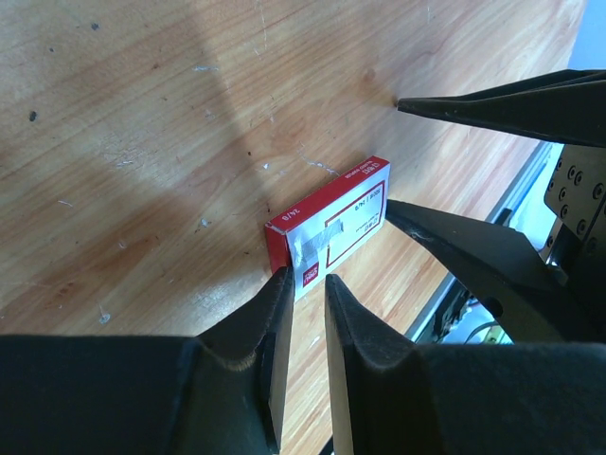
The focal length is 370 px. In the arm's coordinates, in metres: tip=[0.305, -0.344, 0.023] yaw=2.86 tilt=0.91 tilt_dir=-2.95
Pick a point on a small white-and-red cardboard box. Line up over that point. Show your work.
Small white-and-red cardboard box: pixel (316, 234)
Where the gripper would land: (301, 273)
Error right in the image ≈ 0.009 m
Error up in the image ≈ 0.014 m
Image right, in the arm's axes = (cos(yaw), sin(yaw)) = (cos(2.86), sin(2.86)) = (-0.961, 0.278)
Image up, in the arm's axes = (-sin(yaw), cos(yaw)) = (-0.278, -0.961)
Move = error right · image right + error up · image up = 0.009 · (-0.961, 0.278) + 0.014 · (-0.278, -0.961) = (-0.013, -0.011) m
New position = tip + move = (0.305, -0.344) + (-0.013, -0.011) = (0.292, -0.355) m
Distance to move = √((-0.013)² + (-0.011)²) = 0.017 m
Lined up before moving (within 0.02 m)? 0.017 < 0.02, so yes
